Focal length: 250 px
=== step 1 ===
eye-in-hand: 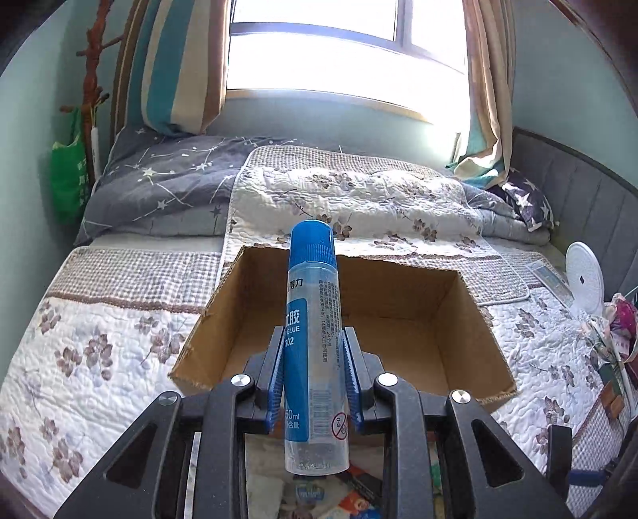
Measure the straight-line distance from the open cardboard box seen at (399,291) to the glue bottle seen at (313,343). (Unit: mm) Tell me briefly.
Estimated: 302 millimetres.
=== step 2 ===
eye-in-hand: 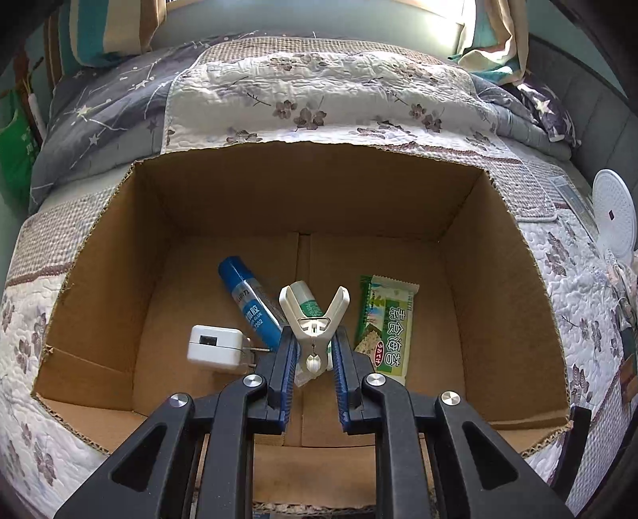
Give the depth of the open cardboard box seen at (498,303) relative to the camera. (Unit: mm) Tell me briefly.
Around 159 millimetres.
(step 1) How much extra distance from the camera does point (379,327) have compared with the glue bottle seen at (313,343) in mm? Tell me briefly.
Roughly 285 millimetres.
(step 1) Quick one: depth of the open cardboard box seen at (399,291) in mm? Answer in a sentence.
It's 371 millimetres away.
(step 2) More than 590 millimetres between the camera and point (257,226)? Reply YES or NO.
NO
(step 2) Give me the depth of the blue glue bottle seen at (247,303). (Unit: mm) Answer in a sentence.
That's 198 millimetres.
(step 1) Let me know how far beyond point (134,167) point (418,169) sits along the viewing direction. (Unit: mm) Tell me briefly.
By about 341 millimetres.
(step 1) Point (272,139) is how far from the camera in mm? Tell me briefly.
Estimated at 888 millimetres.
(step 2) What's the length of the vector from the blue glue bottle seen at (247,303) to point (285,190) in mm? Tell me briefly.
106 millimetres or so.
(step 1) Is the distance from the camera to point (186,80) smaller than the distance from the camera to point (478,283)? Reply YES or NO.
NO
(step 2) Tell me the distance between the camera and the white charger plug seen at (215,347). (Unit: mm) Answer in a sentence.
Its depth is about 149 millimetres.
